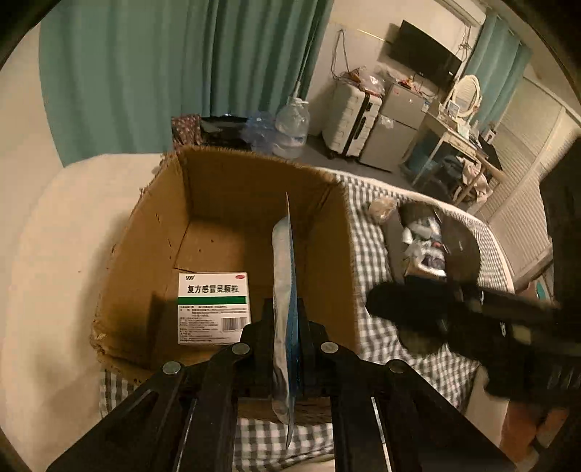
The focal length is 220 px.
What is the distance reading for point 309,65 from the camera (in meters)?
1.33

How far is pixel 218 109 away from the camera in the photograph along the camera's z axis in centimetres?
166.1

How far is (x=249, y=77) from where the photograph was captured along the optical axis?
4.744 feet

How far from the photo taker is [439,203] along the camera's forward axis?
0.56 metres

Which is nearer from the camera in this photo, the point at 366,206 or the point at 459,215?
the point at 366,206

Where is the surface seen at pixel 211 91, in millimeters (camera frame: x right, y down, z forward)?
(-607, -1332, 1481)

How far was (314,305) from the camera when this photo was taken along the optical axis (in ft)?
0.88

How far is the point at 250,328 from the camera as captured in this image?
10.0 cm

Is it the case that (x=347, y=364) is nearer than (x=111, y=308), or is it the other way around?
(x=347, y=364)

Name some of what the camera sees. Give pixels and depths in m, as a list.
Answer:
- checked cloth [370, 254]: 0.404 m
- thin blue packet [287, 254]: 0.112 m
- white medicine carton [214, 309]: 0.210 m

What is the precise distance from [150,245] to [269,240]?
0.621 ft

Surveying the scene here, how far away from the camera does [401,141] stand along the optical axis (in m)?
1.49

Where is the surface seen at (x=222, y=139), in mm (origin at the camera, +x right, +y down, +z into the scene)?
(-432, -776, 1426)

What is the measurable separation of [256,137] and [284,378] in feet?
5.19

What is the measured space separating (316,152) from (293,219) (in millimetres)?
1522

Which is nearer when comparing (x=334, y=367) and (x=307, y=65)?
(x=334, y=367)

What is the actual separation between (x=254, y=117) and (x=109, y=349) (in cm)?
168.3

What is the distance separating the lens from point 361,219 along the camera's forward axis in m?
0.45
